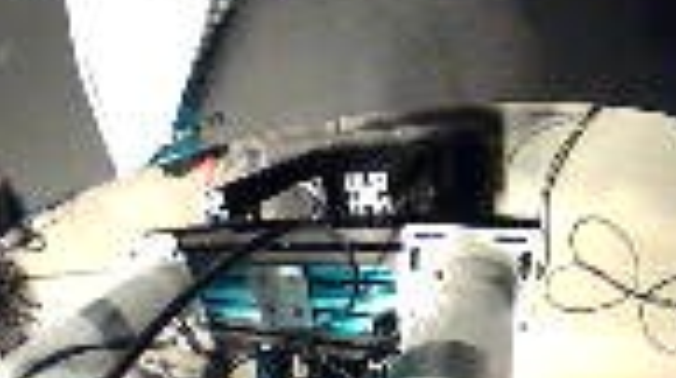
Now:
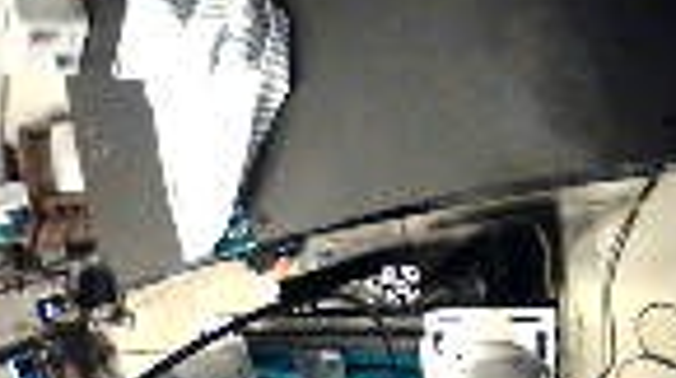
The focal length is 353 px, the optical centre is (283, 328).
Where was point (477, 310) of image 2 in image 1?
[460, 227]
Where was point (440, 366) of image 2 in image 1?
[418, 283]
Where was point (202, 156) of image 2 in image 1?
[138, 44]
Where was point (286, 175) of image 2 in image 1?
[251, 64]
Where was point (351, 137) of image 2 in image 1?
[344, 24]
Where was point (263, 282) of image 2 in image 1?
[182, 187]
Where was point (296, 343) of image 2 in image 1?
[247, 259]
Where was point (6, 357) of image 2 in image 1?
out of view
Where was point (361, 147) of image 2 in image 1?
[356, 36]
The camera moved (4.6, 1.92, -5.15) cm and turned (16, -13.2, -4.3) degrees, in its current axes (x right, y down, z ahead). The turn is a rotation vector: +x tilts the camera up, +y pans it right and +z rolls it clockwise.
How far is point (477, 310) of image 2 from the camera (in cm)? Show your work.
Same point in image 1: (460, 227)
Lens distortion: too large to triangulate
Depth by eye ≈ 31.6 cm
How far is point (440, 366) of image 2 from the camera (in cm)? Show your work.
Same point in image 1: (418, 283)
Lens distortion: too large to triangulate
Depth by eye ≈ 36.3 cm
